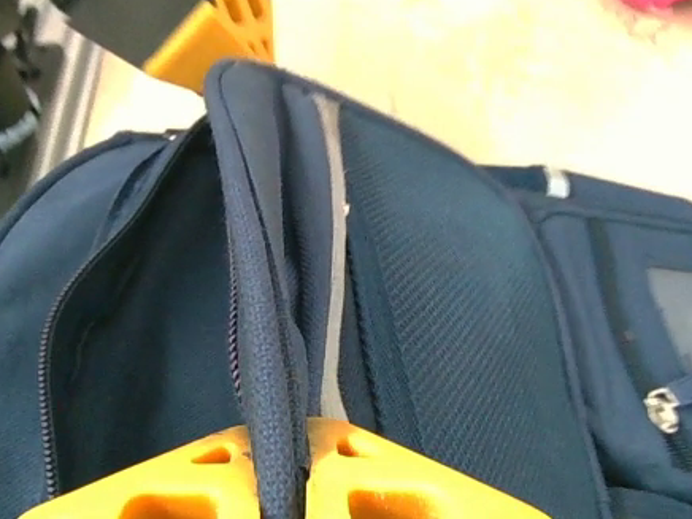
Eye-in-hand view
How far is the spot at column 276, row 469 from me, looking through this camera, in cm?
Around 7.2cm.
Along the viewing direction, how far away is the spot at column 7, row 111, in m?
Maybe 0.424m.
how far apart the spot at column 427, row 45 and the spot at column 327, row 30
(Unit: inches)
Straight line: 3.5in.
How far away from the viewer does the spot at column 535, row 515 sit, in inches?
It's about 2.7in away.
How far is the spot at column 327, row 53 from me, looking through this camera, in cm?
Maybe 51.7cm.
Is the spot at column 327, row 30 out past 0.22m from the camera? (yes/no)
Yes.
